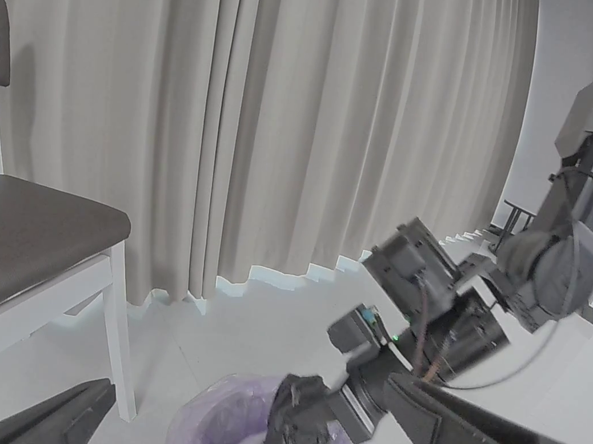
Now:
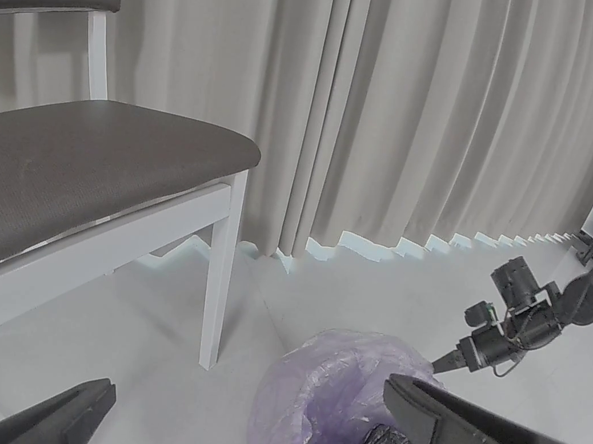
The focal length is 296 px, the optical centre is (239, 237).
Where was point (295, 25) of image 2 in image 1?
[179, 81]
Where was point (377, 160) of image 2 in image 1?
[275, 196]
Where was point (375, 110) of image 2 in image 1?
[264, 151]
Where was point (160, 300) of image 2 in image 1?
[78, 358]
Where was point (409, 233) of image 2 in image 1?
[317, 258]
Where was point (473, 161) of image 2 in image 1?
[370, 182]
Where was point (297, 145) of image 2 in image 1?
[192, 194]
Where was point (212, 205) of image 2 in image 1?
[96, 275]
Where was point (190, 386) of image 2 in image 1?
[115, 438]
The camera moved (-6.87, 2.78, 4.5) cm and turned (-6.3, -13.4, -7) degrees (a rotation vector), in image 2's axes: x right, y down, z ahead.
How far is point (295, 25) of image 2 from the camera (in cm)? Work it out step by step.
Match in image 1: (179, 81)
Lens distortion: too large to triangulate
Depth by eye ≈ 57.5 cm
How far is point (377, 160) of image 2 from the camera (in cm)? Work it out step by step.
Match in image 1: (275, 196)
Lens distortion: too large to triangulate
Depth by eye ≈ 85.3 cm
